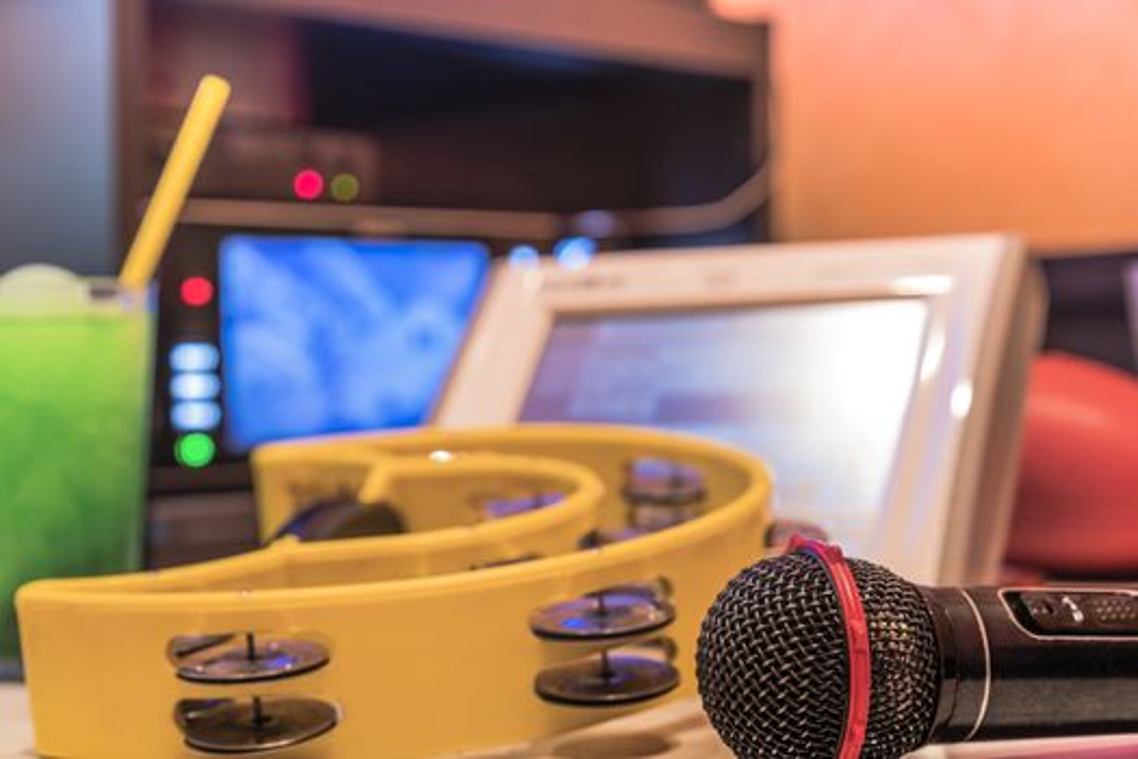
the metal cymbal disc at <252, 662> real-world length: 4.7 cm
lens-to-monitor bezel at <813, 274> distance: 91.8 cm
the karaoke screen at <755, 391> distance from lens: 89.5 cm
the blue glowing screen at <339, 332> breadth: 15.1 cm
